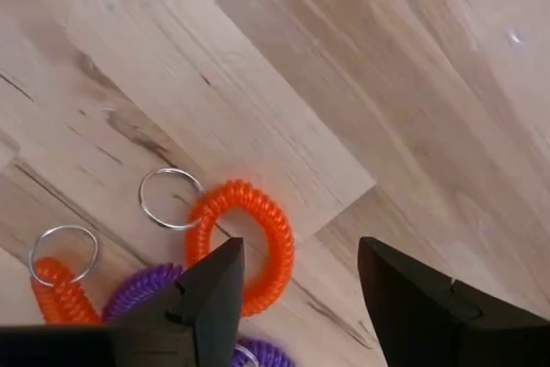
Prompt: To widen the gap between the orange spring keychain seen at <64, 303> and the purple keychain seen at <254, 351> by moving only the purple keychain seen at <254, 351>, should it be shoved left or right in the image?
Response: Right.

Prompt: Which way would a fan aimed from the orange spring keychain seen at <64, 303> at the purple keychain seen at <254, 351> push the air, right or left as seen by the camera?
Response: Right.

